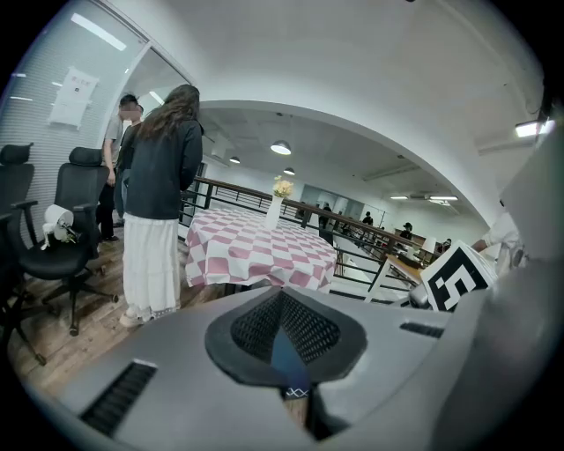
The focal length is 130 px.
How far is point x=345, y=278 from where the picture was taken?
A. 174 cm
B. 113 cm
A
Give me the range from the camera to point x=337, y=121.
A. 136 cm
B. 248 cm
A
Which of these is closer to the viewer: point x=258, y=153 or point x=270, y=121?
A. point x=258, y=153
B. point x=270, y=121
B
Looking from the camera, how much further away is point x=350, y=181 than point x=349, y=123?
A. 385 cm
B. 1221 cm
C. 685 cm
D. 2175 cm
A
From this vantage point, how far off is point x=317, y=302?
A. 16 cm
B. 4 cm
C. 8 cm
D. 2 cm
C
